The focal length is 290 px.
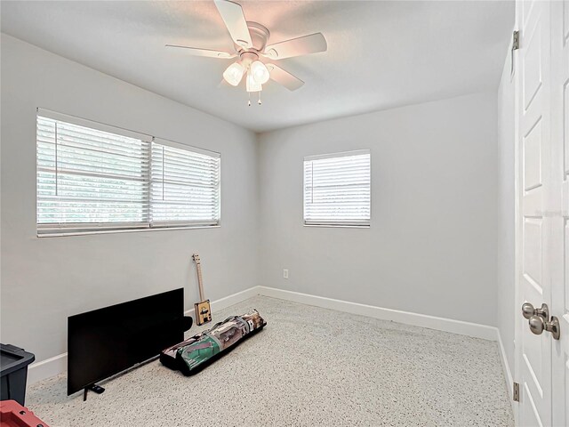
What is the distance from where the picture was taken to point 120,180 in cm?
277

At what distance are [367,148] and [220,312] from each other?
2807 millimetres

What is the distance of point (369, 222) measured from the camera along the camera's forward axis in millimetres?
3617

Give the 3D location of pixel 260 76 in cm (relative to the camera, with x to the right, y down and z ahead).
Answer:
(-16, -93, 196)

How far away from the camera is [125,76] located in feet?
8.72

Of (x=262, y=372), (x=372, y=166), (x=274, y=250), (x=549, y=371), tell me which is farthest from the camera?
(x=274, y=250)

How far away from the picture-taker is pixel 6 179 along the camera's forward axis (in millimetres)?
2041

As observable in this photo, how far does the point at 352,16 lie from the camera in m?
1.82

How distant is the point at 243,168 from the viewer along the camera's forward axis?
4.26 m

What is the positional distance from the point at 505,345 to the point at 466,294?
76cm

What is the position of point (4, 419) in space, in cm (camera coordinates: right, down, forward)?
(-86, 63, 89)

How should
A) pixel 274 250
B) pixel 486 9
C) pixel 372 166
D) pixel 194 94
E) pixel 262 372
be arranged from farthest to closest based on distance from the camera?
pixel 274 250
pixel 372 166
pixel 194 94
pixel 262 372
pixel 486 9

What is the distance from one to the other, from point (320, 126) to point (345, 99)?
83 centimetres

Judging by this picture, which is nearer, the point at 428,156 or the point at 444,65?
the point at 444,65

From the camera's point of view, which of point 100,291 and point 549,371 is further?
point 100,291

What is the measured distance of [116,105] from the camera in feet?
8.89

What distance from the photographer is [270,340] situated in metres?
2.91

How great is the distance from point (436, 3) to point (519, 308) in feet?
5.72

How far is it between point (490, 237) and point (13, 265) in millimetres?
4108

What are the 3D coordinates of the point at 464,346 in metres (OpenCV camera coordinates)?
(1.72, 1.27, 2.76)

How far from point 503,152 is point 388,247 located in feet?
4.97

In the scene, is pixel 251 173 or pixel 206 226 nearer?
pixel 206 226

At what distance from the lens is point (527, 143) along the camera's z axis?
49.0 inches
